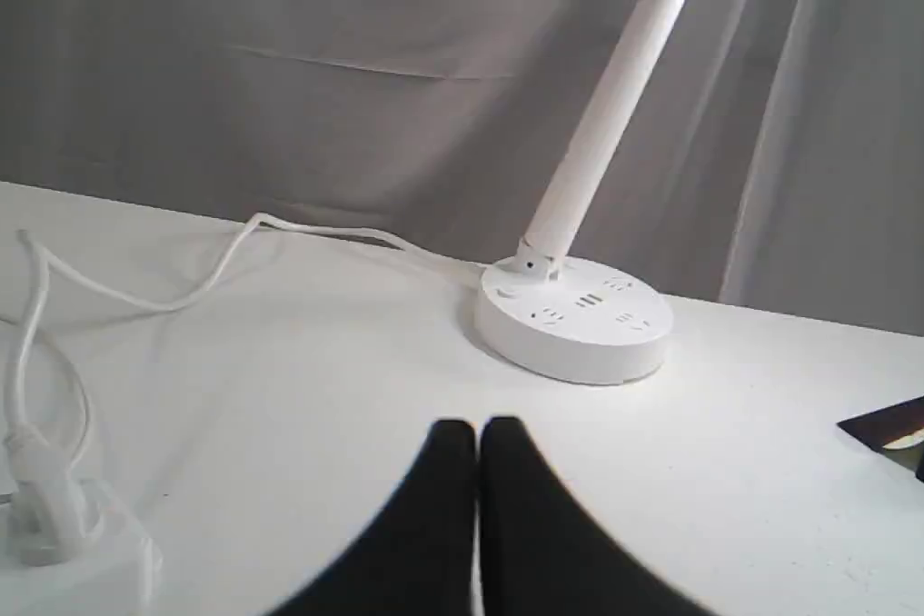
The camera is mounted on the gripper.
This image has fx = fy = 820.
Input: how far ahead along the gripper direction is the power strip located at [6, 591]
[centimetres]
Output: About 14.2 cm.
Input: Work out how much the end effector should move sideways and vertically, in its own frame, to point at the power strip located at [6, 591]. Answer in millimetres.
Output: The sideways and vertical offset from the gripper's axis to the power strip located at [6, 591] is 169 mm to the left and 141 mm down.
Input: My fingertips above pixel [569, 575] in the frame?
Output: Yes.
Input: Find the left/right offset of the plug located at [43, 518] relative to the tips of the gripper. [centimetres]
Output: My estimate is 16.2 cm to the left.
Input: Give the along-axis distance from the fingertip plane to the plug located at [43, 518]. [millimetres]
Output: 161 mm ahead.
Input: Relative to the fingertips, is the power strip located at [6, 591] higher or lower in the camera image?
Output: The power strip located at [6, 591] is lower in the camera image.
